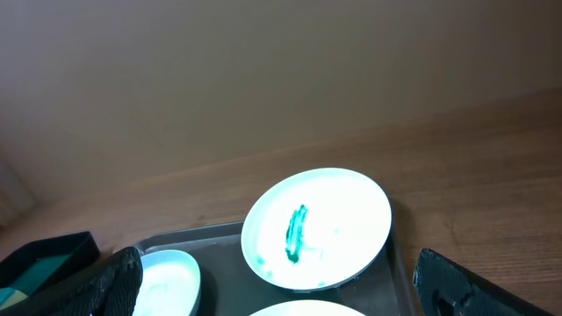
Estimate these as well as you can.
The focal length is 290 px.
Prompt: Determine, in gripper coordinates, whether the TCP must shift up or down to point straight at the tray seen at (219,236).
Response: For pointing at the tray seen at (219,236), the required vertical shift in the end effector's frame is down.

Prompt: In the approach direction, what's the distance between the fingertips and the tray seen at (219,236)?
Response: The gripper's remaining advance to be level with the tray seen at (219,236) is 10.6 inches.

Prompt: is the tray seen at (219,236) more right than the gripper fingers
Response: no

